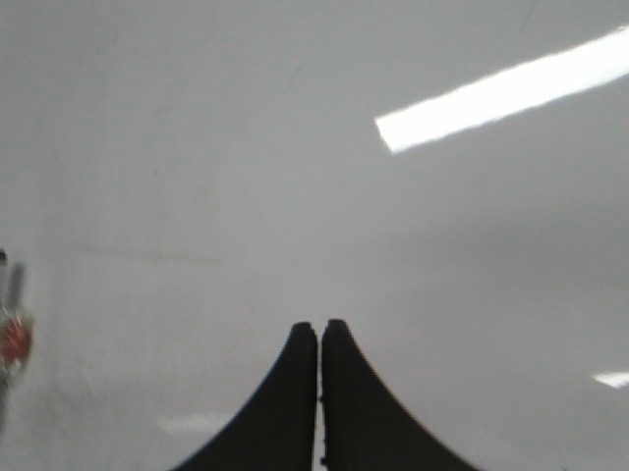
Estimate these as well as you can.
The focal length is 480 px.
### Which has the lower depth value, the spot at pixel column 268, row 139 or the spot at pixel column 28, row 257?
the spot at pixel column 268, row 139

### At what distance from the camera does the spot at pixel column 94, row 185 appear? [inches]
approx. 13.5 in

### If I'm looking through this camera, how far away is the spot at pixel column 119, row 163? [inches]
approx. 13.3 in

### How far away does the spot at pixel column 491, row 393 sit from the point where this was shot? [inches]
approx. 8.7 in

